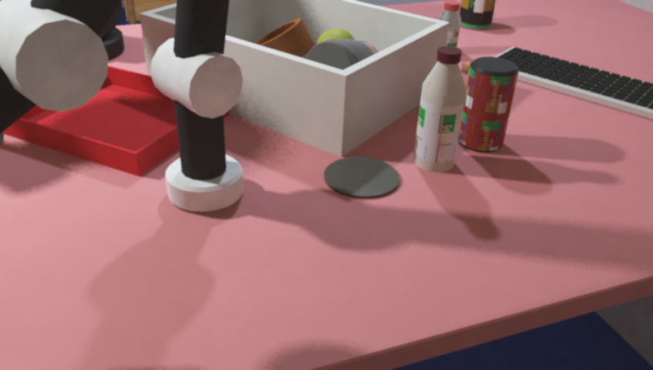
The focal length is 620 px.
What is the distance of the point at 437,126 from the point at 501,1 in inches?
36.19

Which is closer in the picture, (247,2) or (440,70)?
(440,70)

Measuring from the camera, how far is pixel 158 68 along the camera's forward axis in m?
0.678

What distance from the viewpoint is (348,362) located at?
551 millimetres

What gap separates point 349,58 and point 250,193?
243 mm

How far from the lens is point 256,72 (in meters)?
0.889

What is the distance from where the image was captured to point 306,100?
2.803ft

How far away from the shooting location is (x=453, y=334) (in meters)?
0.586

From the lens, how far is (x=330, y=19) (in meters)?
1.126

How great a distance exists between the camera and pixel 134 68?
110.5cm

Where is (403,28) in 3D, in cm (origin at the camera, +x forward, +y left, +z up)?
(104.4, -13.1, 26.5)

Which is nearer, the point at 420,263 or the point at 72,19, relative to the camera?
the point at 72,19

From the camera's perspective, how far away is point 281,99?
0.883 m

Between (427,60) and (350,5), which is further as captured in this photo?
(350,5)

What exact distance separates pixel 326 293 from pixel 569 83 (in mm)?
681

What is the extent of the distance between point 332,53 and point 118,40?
0.483 m

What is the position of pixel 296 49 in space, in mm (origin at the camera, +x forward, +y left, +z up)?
(1019, 49, 223)
